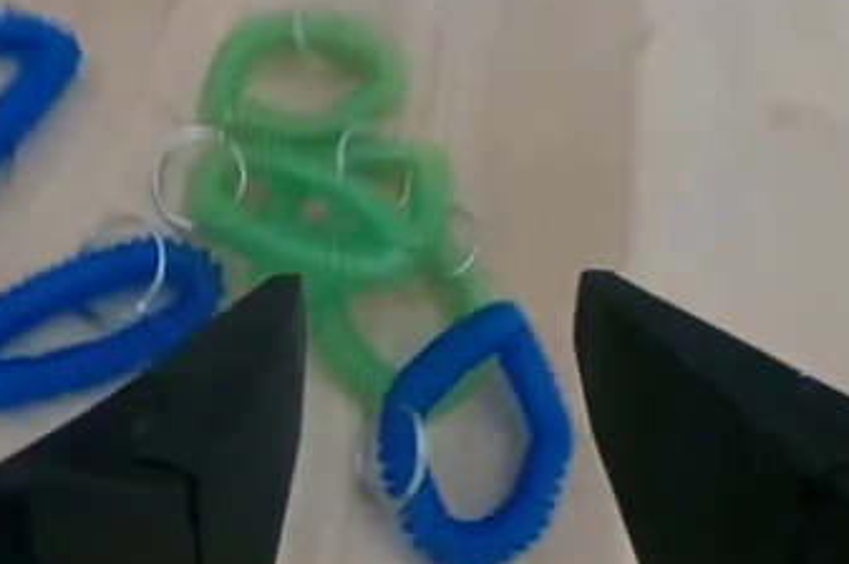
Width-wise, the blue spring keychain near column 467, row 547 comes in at five centimetres.
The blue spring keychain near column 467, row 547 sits seventeen centimetres from the camera.
